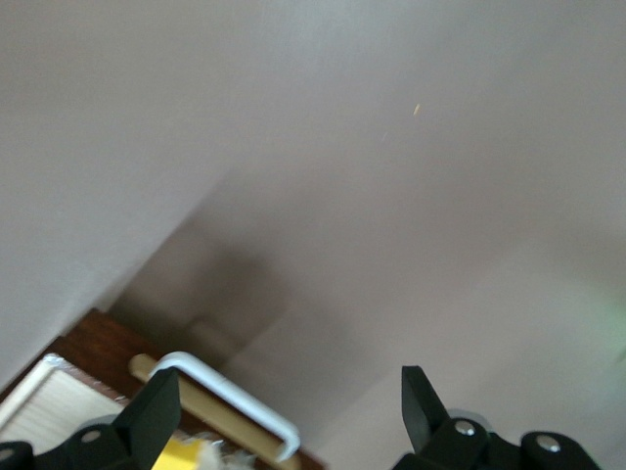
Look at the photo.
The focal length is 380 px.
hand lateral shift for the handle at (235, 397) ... Left 0.064 meters.
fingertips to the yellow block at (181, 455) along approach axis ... 0.178 meters.
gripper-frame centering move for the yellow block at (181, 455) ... Left 0.116 meters; down 0.172 meters.
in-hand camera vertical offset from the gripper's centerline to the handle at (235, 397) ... Down 0.116 meters.
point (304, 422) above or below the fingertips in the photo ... Below.
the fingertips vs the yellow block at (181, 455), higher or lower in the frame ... Higher.
